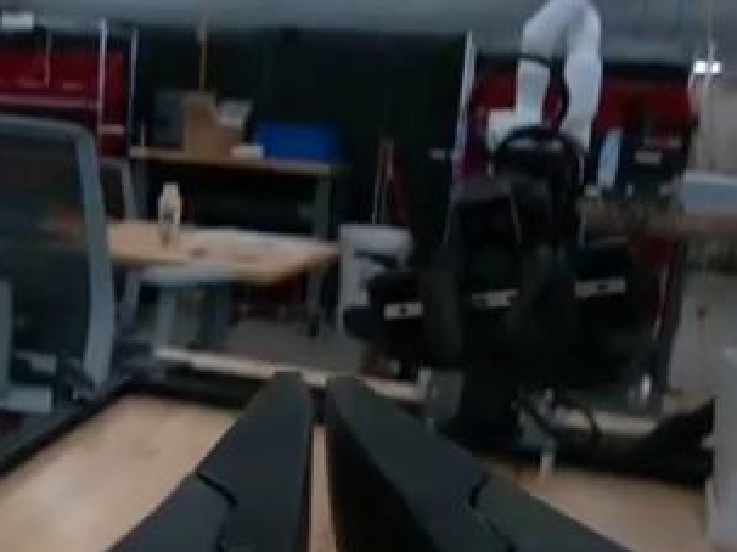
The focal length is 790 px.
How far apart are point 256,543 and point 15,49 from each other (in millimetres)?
4697

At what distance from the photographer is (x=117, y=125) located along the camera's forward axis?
4.024m

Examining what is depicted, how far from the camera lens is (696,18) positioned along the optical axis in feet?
14.559

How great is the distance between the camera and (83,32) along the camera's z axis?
4057 millimetres

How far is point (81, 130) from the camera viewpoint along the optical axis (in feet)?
5.055

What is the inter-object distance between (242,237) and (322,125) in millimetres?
1304

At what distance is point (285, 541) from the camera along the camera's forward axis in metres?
0.063

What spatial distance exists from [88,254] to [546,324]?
1.294 meters

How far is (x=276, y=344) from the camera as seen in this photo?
160.81 inches

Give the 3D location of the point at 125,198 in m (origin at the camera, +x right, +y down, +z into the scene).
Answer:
(-1.016, -0.325, 3.173)

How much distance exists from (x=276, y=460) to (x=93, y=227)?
1645mm

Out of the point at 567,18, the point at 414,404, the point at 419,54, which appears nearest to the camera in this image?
the point at 414,404

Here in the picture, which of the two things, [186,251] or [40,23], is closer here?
[186,251]

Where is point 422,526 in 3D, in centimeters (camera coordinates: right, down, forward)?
(0.4, 2.1, 6.8)

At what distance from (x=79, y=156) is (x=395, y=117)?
7.651ft

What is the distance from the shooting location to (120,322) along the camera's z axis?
1.811m

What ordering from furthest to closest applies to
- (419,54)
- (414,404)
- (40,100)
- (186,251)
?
(40,100), (419,54), (186,251), (414,404)

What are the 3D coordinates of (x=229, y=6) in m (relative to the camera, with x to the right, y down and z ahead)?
(-0.832, -1.607, 4.615)

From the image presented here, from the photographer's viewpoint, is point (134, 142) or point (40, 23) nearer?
point (134, 142)

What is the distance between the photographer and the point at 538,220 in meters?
0.629

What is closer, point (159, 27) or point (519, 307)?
point (519, 307)

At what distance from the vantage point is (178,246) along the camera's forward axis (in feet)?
7.558

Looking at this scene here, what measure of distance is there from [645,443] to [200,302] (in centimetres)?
165.1
